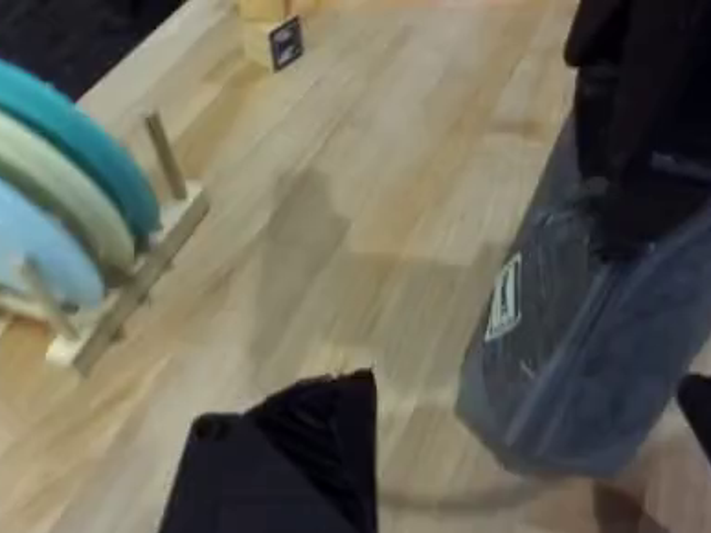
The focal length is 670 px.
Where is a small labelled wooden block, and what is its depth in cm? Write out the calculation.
Location: (270, 37)
Opposite edges: (244, 49), (302, 41)
Size in pixels = √((302 - 244)² + (49 - 41)²) = 59 px
Actual size ≈ 4.1 cm
Distance = focal length × actual size / size in pixels = 670 × 4.1 / 59 = 46.6 cm
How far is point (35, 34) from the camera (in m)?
1.873
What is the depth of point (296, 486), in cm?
11.9
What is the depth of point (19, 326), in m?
0.346
